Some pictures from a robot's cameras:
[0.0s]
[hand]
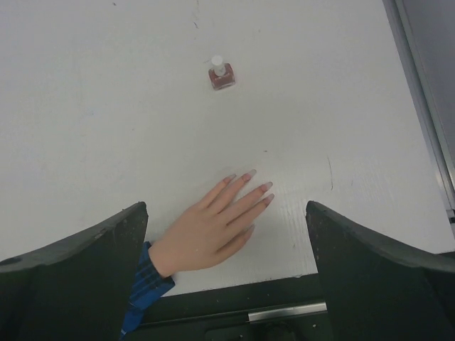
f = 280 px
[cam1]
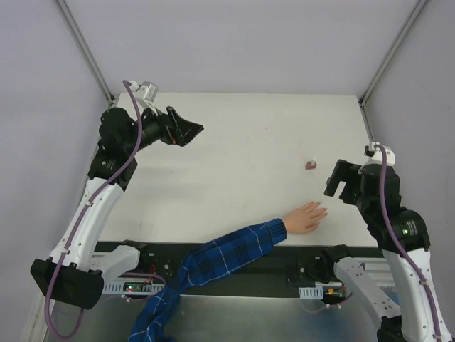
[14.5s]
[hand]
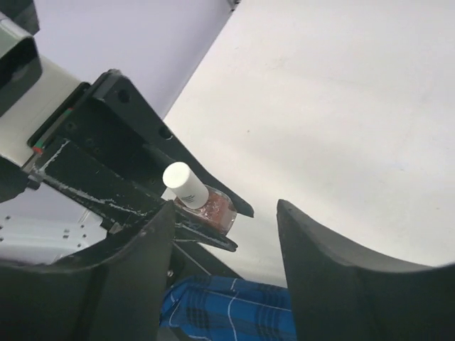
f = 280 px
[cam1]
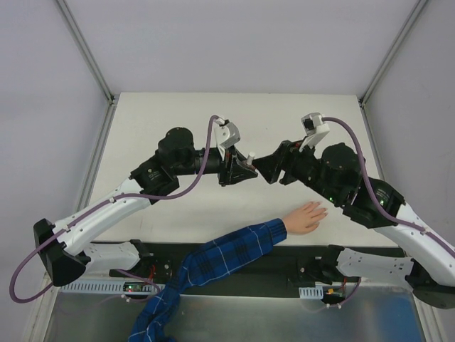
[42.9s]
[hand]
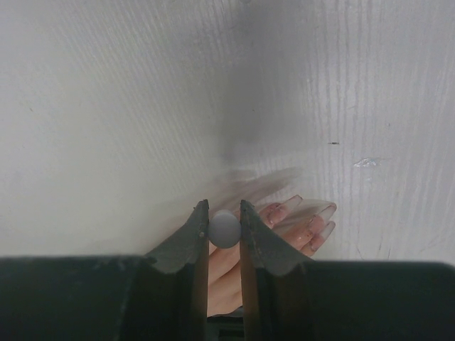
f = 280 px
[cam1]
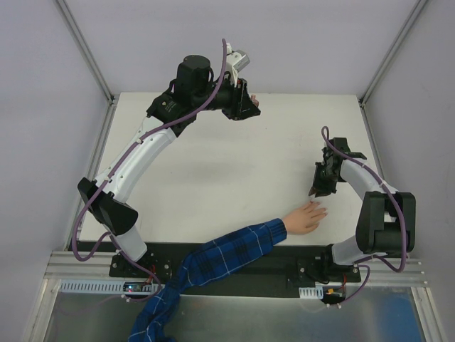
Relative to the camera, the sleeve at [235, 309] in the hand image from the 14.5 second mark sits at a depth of 441mm.
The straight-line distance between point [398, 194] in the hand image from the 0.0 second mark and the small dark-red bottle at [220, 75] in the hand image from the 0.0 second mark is 298mm.
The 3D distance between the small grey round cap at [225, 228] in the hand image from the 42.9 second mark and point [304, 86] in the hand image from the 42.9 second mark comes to 78mm.
